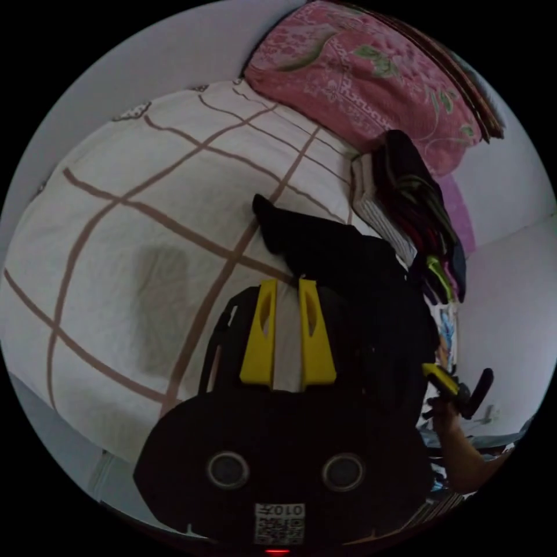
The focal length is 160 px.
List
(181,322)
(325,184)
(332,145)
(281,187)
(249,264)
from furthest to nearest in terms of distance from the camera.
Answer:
(332,145) → (325,184) → (281,187) → (249,264) → (181,322)

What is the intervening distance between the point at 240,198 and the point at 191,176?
3.65 inches

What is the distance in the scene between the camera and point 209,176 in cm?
21.4

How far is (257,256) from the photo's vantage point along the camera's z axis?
216 mm

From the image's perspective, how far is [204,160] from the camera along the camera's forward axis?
21.9 centimetres

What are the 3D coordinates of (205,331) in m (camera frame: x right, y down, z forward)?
(-0.084, 0.053, 0.168)

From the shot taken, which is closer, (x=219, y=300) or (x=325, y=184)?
(x=219, y=300)

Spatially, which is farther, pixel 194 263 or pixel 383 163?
pixel 383 163

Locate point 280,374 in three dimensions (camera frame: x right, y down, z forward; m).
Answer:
(0.000, 0.117, 0.192)

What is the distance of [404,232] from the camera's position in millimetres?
377

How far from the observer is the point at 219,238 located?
198mm

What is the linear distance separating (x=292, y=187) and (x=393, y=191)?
23.5 cm

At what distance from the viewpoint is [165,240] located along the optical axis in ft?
0.54

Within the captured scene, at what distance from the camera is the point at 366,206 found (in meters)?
0.36

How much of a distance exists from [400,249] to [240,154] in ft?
1.67

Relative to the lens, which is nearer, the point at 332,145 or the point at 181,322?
the point at 181,322

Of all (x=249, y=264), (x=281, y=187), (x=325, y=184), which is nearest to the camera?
(x=249, y=264)

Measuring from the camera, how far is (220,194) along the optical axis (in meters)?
0.21

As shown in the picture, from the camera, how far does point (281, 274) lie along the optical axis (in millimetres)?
227

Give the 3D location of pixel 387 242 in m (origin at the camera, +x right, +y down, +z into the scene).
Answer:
(0.309, -0.121, 0.403)

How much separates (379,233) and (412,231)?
0.327 ft

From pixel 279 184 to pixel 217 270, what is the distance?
0.682 feet

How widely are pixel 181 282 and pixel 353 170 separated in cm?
59.4
